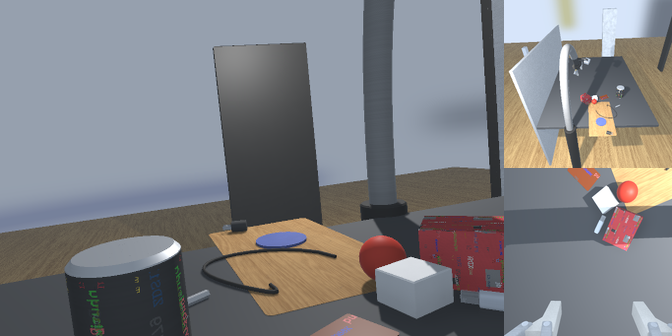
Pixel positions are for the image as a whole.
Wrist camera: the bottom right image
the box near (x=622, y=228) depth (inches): 14
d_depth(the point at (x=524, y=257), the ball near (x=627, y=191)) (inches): 8
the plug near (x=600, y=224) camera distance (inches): 17
